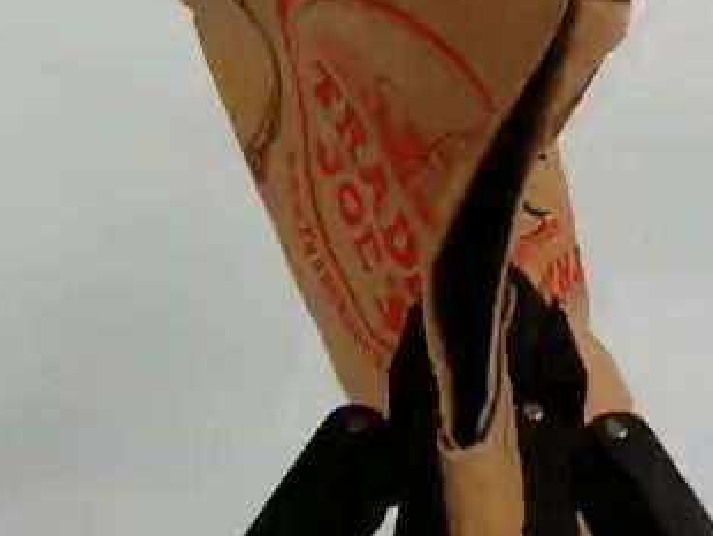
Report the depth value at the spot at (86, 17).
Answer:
roughly 1182 mm
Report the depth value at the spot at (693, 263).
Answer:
roughly 1011 mm
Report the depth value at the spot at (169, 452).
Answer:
roughly 916 mm
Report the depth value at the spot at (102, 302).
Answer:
roughly 989 mm
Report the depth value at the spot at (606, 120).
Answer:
roughly 1131 mm
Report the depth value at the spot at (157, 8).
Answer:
roughly 1195 mm
